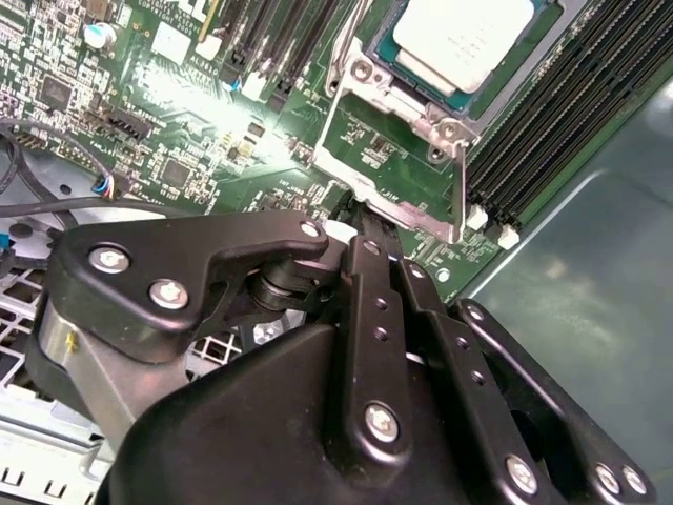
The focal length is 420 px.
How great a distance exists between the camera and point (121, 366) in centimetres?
6.9

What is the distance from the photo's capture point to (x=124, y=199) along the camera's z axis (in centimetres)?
19.8

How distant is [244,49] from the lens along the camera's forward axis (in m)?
0.164

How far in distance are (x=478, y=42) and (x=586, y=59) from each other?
0.161 feet

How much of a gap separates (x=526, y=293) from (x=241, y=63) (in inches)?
6.36

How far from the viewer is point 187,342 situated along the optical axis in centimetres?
7.4

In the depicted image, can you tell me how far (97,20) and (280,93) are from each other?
0.080 meters

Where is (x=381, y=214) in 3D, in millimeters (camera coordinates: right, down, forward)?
(18, -13, 160)

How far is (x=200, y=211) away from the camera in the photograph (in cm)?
21.2

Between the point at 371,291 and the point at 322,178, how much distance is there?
0.369ft

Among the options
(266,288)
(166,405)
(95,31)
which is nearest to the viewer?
(166,405)

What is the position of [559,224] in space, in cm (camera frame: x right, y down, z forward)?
(10.8, -1.2, 19.8)

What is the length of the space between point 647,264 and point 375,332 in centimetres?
12.5

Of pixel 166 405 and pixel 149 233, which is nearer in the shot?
pixel 166 405

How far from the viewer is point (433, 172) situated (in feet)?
0.658

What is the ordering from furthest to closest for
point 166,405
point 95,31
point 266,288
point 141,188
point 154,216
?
point 154,216
point 141,188
point 95,31
point 266,288
point 166,405

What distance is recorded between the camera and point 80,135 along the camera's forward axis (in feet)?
0.626

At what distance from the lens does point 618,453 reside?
0.092 meters

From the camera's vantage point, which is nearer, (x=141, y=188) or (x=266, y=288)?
(x=266, y=288)

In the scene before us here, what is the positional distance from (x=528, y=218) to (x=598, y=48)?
0.078 meters

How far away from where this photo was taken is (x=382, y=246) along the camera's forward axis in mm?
131

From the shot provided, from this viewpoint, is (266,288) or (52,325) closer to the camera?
(52,325)

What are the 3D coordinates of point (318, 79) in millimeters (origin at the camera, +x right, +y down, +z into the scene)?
(-7, -73, 178)
